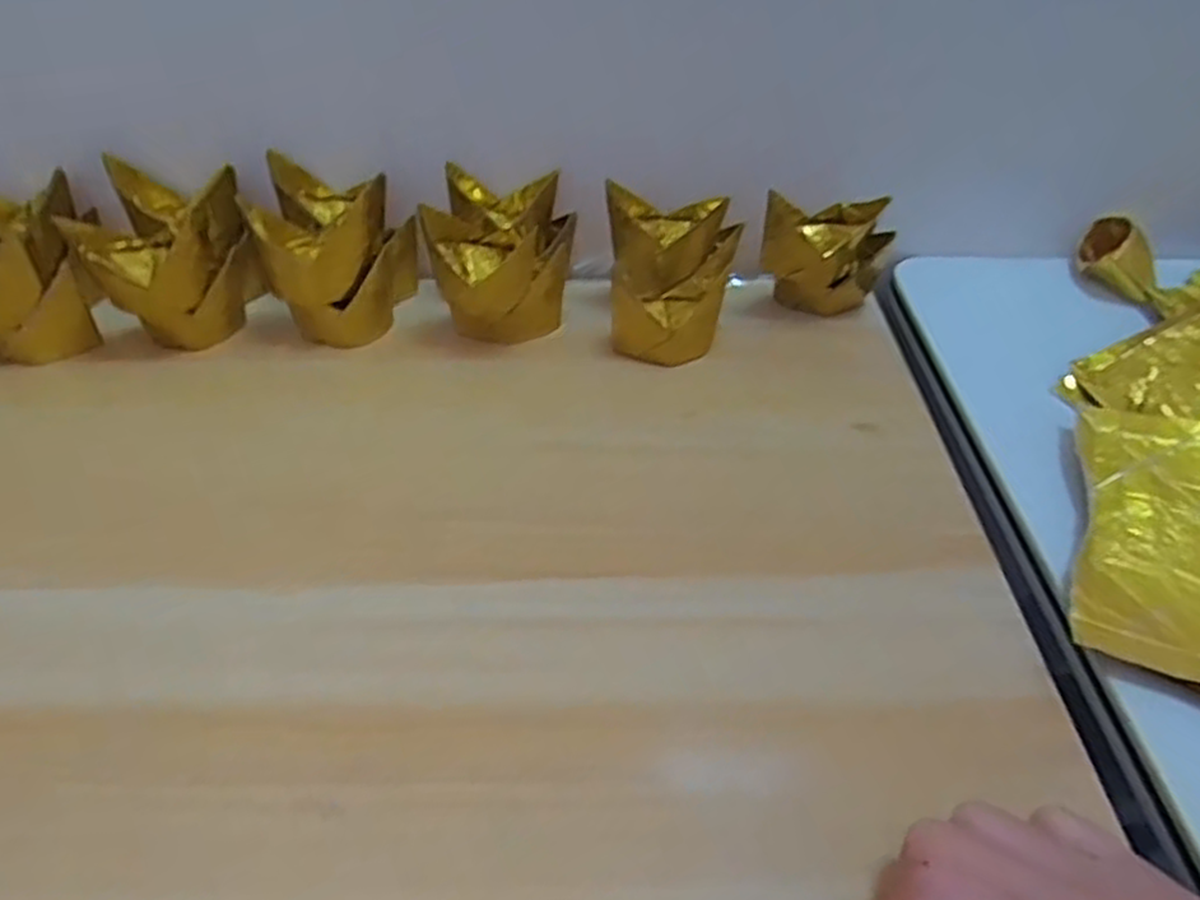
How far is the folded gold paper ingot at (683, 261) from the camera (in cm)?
41.8
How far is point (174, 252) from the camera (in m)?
0.384
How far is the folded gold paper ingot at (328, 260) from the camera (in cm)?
42.0
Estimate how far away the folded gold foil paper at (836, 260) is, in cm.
43.3
